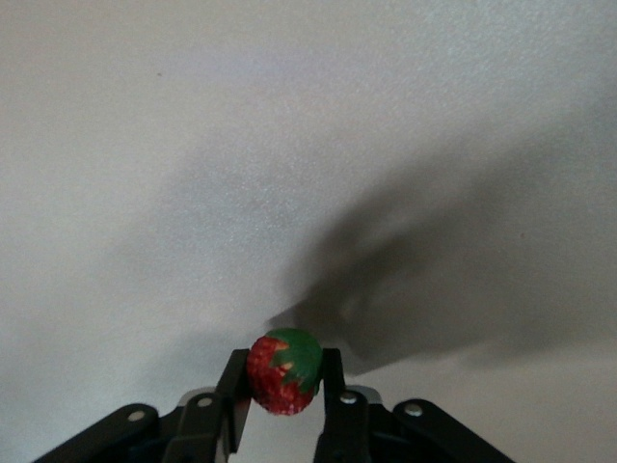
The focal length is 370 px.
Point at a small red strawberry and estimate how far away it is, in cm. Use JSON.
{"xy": [283, 361], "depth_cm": 13.6}
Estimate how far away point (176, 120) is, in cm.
14.9
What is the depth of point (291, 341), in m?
0.141
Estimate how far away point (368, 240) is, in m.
0.142
